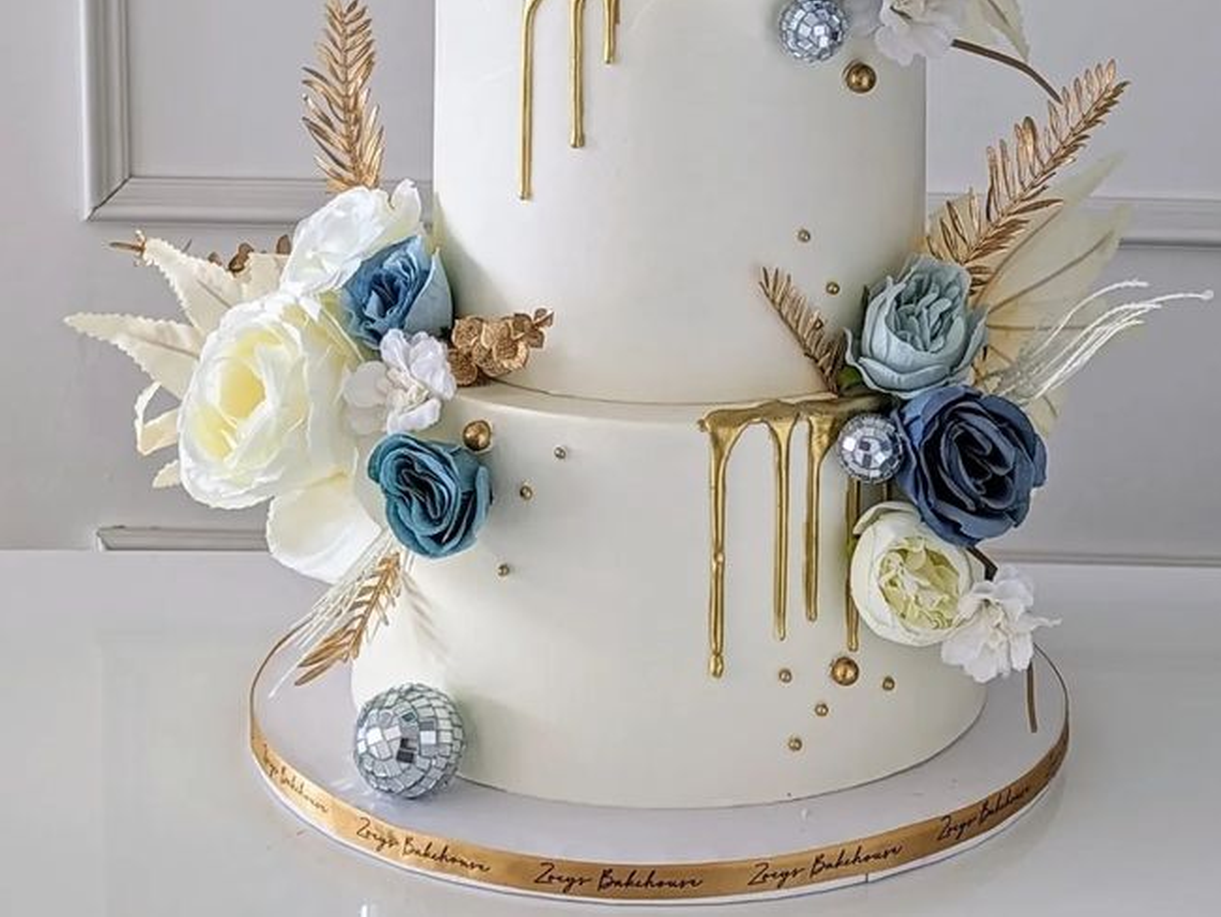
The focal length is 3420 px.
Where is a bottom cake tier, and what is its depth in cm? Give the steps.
Location: (662, 611)
Edges: (414, 560), (977, 690)
Size in pixels = sqrt((977 - 414)^2 + (690 - 560)^2) = 578 px
Real size: about 23.6 cm
Depth = focal length * real size / size in pixels = 3420 * 23.6 / 578 = 139.6 cm
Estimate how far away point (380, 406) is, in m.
1.41
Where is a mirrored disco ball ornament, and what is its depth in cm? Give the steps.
Location: (408, 741)
Edges: (376, 792), (440, 692)
Size in pixels = sqrt((440 - 376)^2 + (792 - 692)^2) = 119 px
Real size: about 4.8 cm
Depth = focal length * real size / size in pixels = 3420 * 4.8 / 119 = 137.9 cm
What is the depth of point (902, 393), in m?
1.41
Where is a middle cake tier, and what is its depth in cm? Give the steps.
Location: (660, 173)
Edges: (438, 76), (889, 271)
Size in pixels = sqrt((889 - 438)^2 + (271 - 76)^2) = 491 px
Real size: about 20.1 cm
Depth = focal length * real size / size in pixels = 3420 * 20.1 / 491 = 140.0 cm
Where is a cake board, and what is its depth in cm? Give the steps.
Location: (662, 839)
Edges: (273, 793), (1022, 810)
Size in pixels = sqrt((1022 - 273)^2 + (810 - 793)^2) = 749 px
Real size: about 30.3 cm
Depth = focal length * real size / size in pixels = 3420 * 30.3 / 749 = 138.4 cm
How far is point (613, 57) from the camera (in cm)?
138.4
